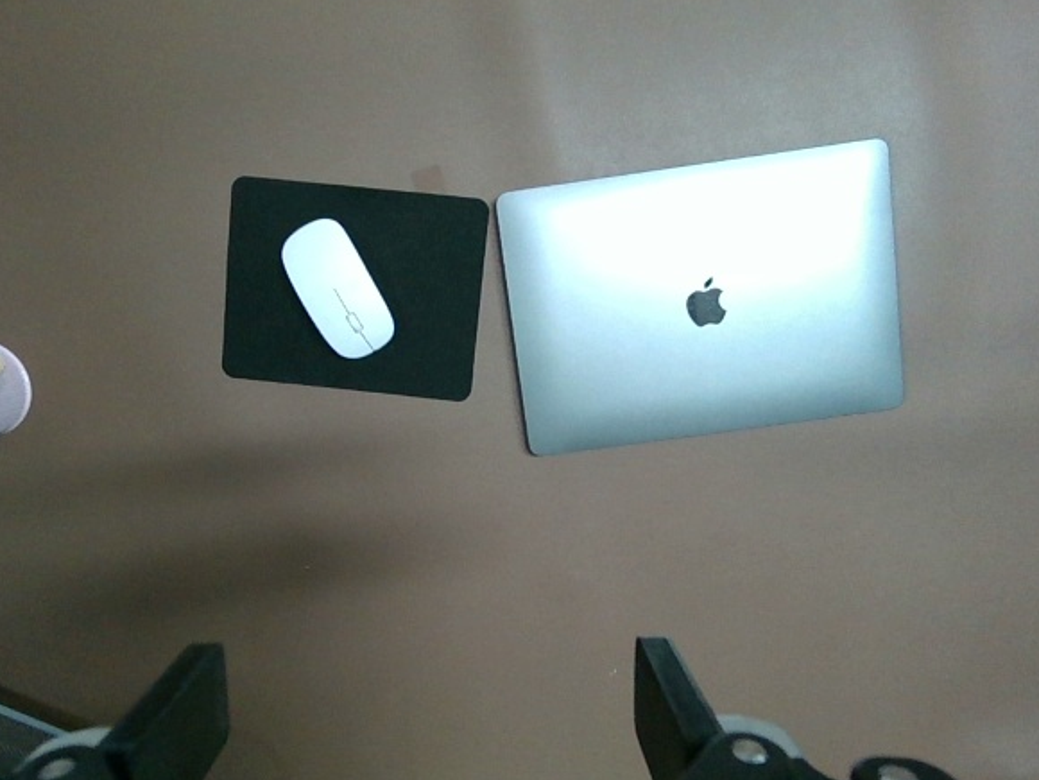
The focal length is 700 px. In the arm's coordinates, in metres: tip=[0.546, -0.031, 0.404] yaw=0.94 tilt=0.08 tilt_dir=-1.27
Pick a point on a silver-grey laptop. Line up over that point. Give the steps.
Silver-grey laptop: pixel (717, 296)
Spot straight below the gripper: (489, 394)
Offset right in the image ≈ 0.181 m
Offset up in the image ≈ 0.075 m
Image right, in the arm's axes = (cos(yaw), sin(yaw)) = (cos(0.94), sin(0.94)) = (0.590, 0.808)
Image up, in the arm's axes = (-sin(yaw), cos(yaw)) = (-0.808, 0.590)
Move = offset right · image right + offset up · image up = 0.181 · (0.590, 0.808) + 0.075 · (-0.808, 0.590) = (0.046, 0.190) m
Goal = tip + move = (0.546, -0.031) + (0.046, 0.190) = (0.592, 0.159) m
Length of the move = √(0.046² + 0.190²) = 0.195 m
Lined up already (within 0.02 m)? 0.195 ≥ 0.02, so no
